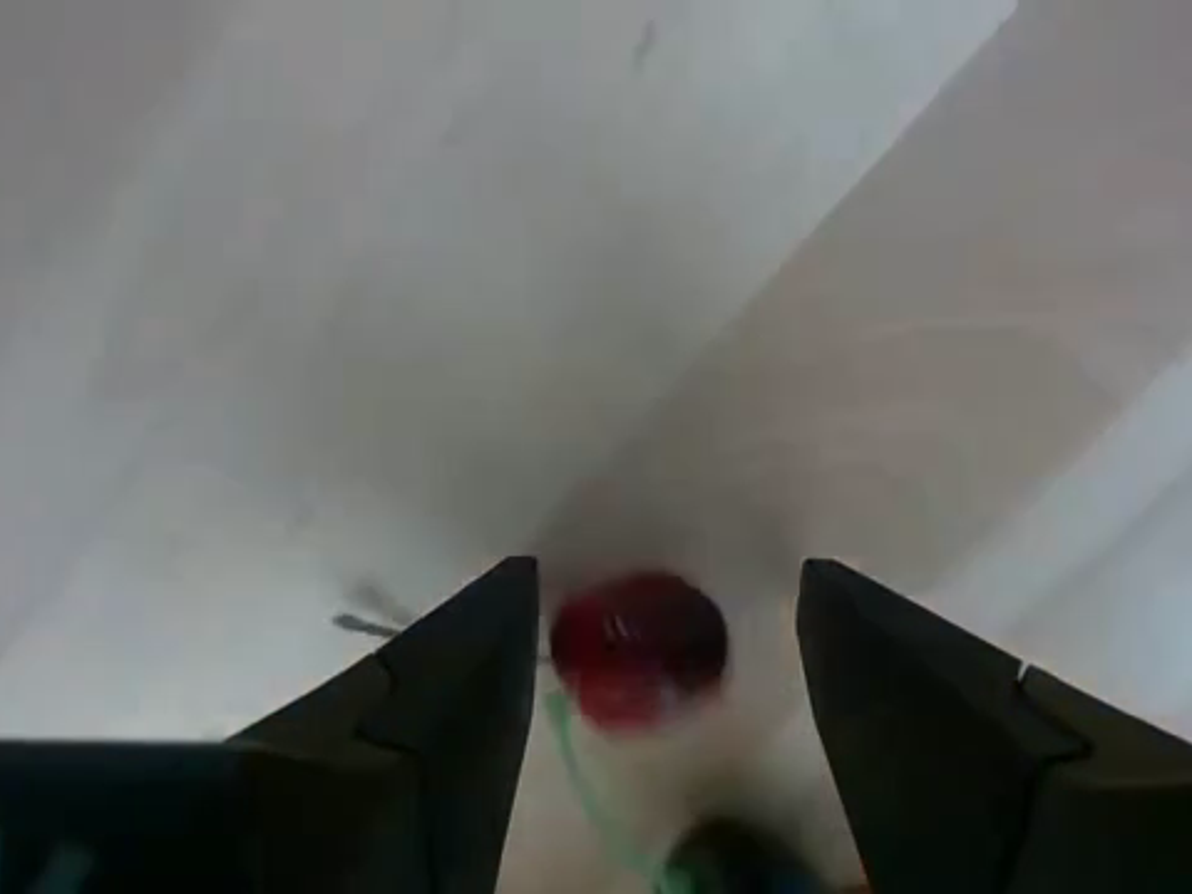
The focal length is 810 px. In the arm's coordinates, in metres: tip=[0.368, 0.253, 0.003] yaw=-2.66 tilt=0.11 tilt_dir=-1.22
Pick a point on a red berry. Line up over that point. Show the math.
Red berry: pixel (636, 644)
Going straight down, the gripper lands at: (649, 544)
Gap right in the picture: about -0.002 m
Gap up in the picture: about -0.016 m
Picture right, in the arm's axes = (cos(yaw), sin(yaw)) = (cos(-2.66), sin(-2.66)) = (-0.886, -0.463)
Picture up, in the arm's axes = (-sin(yaw), cos(yaw)) = (0.463, -0.886)
Move = gap right * picture right + gap up * picture up = -0.002 * (-0.886, -0.463) + (-0.016) * (0.463, -0.886) = (-0.006, 0.015) m
New position = tip + move = (0.368, 0.253) + (-0.006, 0.015) = (0.362, 0.268) m
Distance to move = sqrt((-0.006)^2 + 0.015^2) = 0.016 m
Lined up before the move (within 0.02 m)? 0.016 < 0.02, so yes
